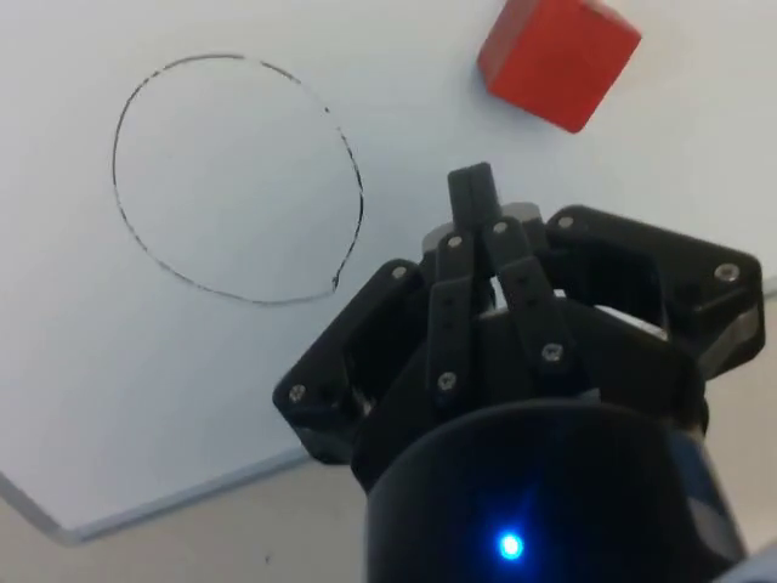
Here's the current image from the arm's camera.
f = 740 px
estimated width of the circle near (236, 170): 136 mm
